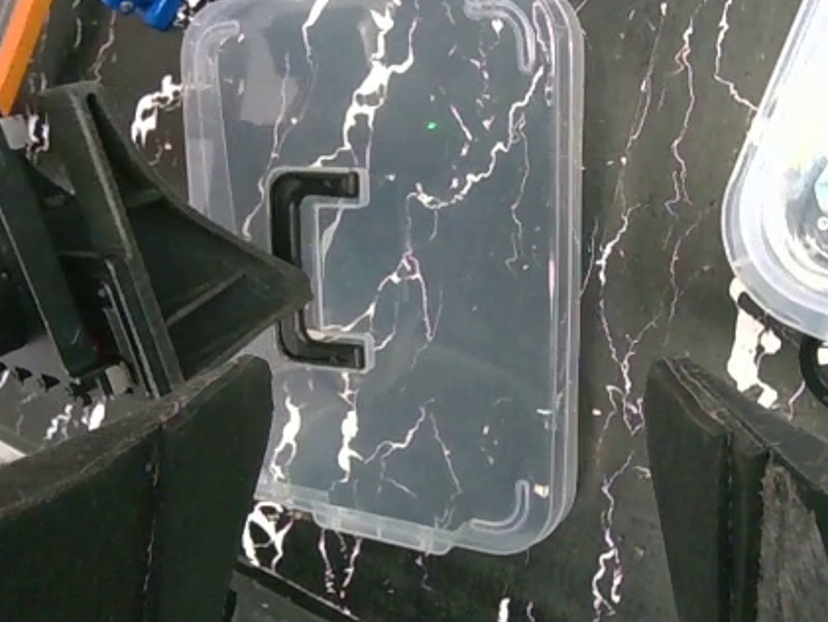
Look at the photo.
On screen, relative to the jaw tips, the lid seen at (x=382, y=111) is higher.
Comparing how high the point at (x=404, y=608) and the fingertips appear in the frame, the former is lower.
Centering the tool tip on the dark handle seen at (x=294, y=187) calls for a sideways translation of 0.072 metres to the left.
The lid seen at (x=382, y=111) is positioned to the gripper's left.
